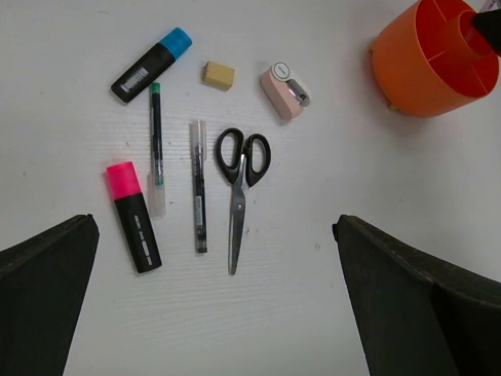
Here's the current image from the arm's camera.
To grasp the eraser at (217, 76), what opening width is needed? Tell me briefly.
About 1.4 inches, judging by the image.
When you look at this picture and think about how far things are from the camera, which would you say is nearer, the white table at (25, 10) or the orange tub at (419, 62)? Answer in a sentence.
The nearer one is the white table.
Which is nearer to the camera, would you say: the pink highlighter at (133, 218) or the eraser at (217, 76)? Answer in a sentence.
That's the pink highlighter.
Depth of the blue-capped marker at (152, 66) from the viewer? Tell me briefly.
Approximately 16.4 inches.
